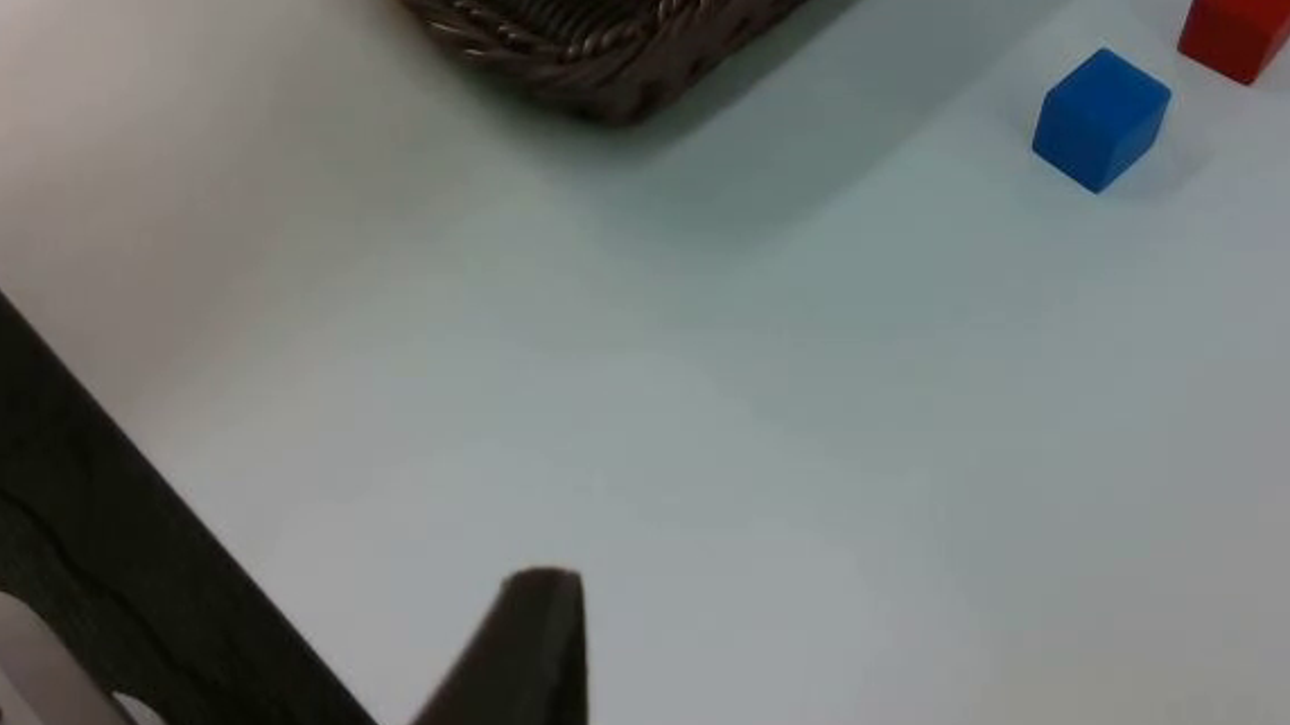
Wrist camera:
How wide should I open the fingers to get around the block seen at (1103, 116)?
3.9cm
From this vantage point, how far off is the small red cube?
46.5cm
